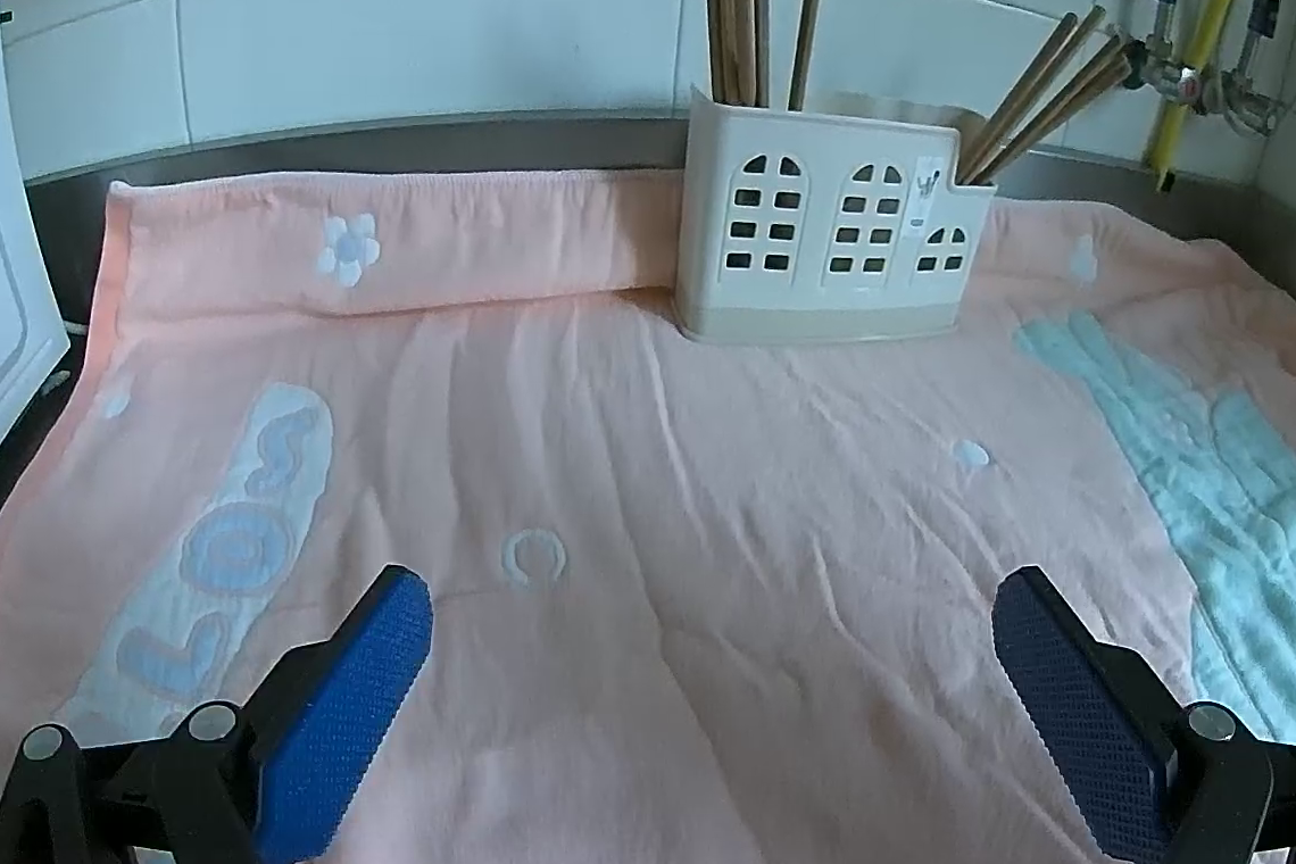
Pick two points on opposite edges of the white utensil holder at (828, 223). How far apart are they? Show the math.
Physical size ≈ 15.6 cm
Opposite edges: (832, 340), (839, 93)
Apparent size = √((839 − 832)² + (340 − 93)²) = 247 px
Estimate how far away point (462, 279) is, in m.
0.410
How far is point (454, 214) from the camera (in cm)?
39.7
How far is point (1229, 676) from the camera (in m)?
0.233
